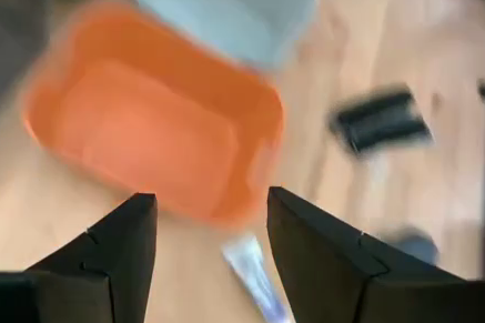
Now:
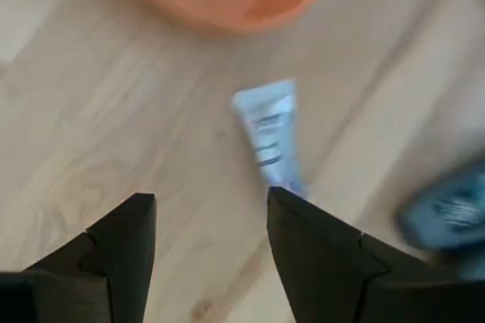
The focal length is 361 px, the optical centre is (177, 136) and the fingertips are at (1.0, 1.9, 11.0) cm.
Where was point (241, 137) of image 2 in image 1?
[235, 280]
